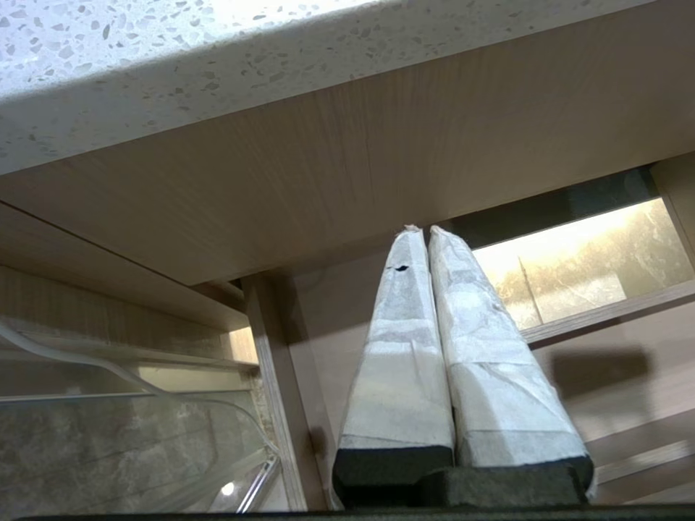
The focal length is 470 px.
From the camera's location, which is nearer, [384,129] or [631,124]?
[384,129]

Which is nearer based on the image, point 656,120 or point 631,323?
point 656,120

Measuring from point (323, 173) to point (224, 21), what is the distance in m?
0.155

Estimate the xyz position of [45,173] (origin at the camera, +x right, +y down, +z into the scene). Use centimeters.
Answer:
(-14.5, -4.2, 24.0)

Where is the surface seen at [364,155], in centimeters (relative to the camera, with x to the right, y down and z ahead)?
(1.2, -6.8, 30.7)

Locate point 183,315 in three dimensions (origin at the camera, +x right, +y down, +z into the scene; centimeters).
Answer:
(-19.7, 6.8, 59.0)

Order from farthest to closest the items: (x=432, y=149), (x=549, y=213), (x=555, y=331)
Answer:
1. (x=549, y=213)
2. (x=555, y=331)
3. (x=432, y=149)

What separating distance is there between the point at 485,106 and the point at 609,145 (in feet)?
0.688

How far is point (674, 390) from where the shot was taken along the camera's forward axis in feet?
2.130

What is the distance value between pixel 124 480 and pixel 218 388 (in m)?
0.331

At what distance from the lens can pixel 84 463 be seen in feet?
2.976

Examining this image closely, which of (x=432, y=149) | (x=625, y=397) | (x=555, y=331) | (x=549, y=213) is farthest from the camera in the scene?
(x=549, y=213)

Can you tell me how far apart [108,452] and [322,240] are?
71.9cm

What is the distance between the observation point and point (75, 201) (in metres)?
0.272

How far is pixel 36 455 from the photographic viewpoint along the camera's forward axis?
919 millimetres

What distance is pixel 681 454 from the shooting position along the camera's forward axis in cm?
53.0

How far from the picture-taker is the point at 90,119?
0.180 meters

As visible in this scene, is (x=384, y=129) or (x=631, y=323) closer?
(x=384, y=129)

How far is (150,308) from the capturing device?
1.723ft

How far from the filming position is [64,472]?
2.978 feet

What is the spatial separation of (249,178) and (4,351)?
22.0 cm

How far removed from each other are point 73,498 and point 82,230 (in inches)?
31.95

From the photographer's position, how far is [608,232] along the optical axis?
74.7cm
